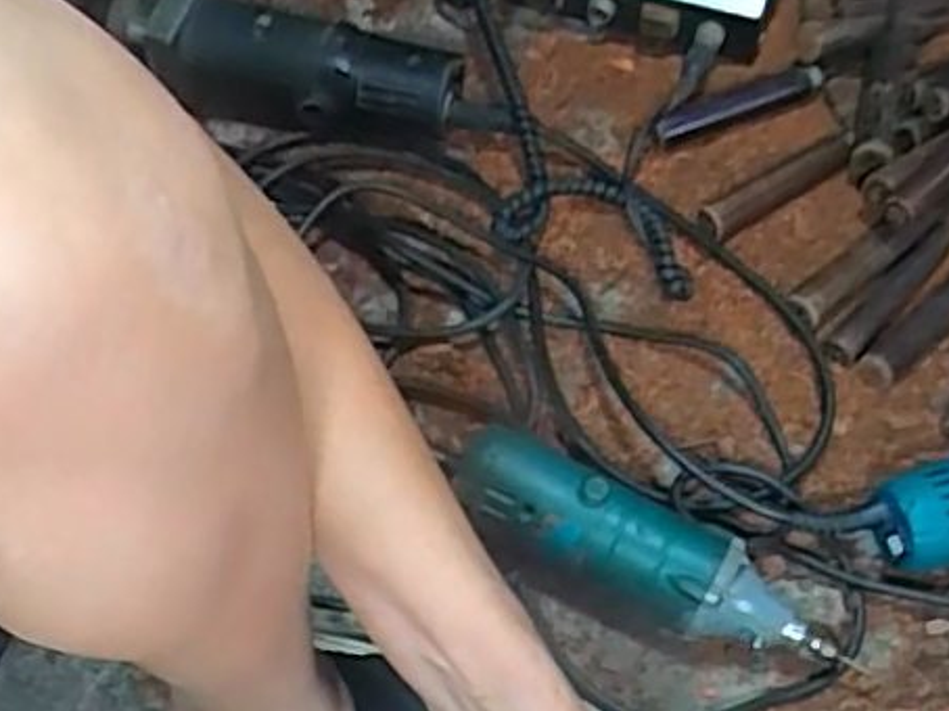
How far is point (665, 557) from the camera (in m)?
0.591
